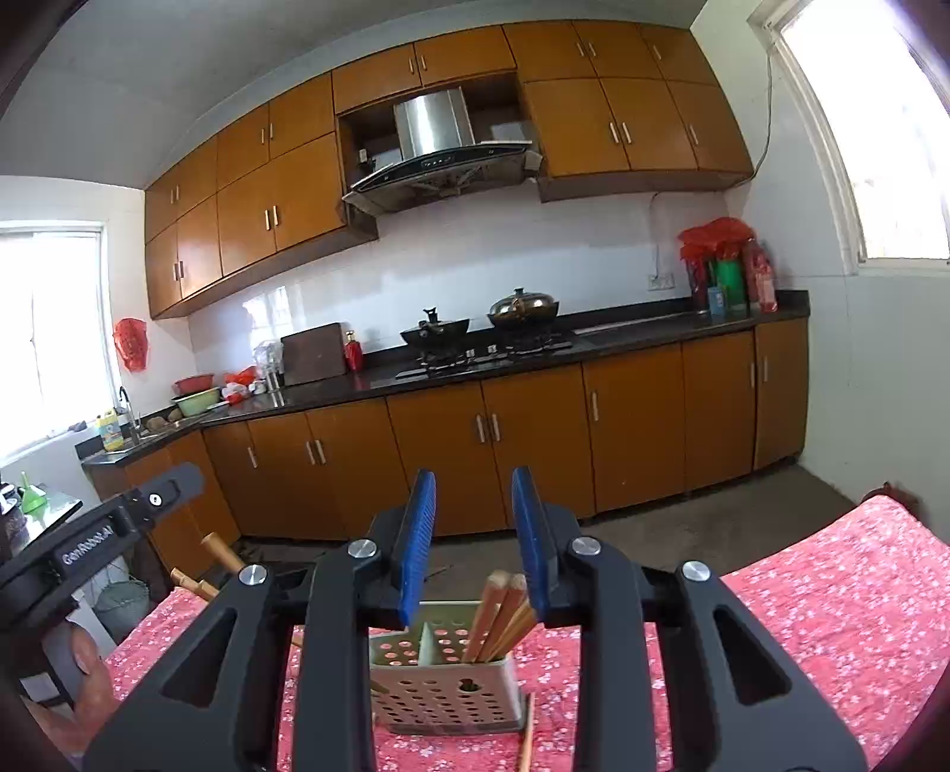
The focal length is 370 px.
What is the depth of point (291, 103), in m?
1.348
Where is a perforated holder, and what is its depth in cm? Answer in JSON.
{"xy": [433, 692], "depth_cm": 19.9}
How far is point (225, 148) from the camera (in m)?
1.429
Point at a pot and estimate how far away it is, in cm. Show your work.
Pixel: (522, 309)
Endpoints: (487, 314), (558, 302)
Apparent span = sqrt((558 - 487)**2 + (314 - 302)**2) = 72 px
True span ~ 30.7 cm
Depth = focal length * true span / apparent span = 370 * 30.7 / 72 = 157.8 cm
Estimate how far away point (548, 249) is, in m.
1.778
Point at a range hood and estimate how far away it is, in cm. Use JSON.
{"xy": [443, 162], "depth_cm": 132.2}
